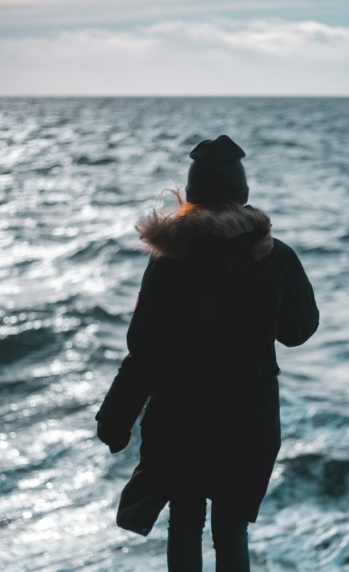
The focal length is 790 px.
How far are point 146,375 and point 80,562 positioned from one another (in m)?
2.99

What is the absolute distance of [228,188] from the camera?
2.47 meters

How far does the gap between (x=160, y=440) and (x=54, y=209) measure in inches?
745

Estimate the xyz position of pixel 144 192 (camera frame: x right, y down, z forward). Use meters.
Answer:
(-0.88, -2.77, 23.98)

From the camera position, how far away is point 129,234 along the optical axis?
16.8 meters

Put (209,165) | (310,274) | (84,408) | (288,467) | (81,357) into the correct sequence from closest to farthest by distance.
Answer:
1. (209,165)
2. (288,467)
3. (84,408)
4. (81,357)
5. (310,274)

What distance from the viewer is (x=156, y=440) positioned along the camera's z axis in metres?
2.50

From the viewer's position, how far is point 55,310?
11.1 meters

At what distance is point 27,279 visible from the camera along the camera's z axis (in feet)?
43.0

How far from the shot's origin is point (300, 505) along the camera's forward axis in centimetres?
586

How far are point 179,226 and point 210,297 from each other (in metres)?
0.23

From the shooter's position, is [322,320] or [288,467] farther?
[322,320]

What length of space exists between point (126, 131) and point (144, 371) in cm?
5490

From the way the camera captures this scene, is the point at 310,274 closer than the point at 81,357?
No

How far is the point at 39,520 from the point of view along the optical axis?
555cm

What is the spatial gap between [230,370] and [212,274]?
309 millimetres

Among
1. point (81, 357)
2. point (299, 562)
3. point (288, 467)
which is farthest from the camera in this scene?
point (81, 357)

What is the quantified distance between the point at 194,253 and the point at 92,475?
424 centimetres

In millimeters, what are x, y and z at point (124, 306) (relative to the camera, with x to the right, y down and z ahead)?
(-717, 301, 11486)

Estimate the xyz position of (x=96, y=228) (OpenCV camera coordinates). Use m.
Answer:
(-1.70, -1.25, 17.64)

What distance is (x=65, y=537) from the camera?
17.5 ft

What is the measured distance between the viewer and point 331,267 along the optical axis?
1361 cm
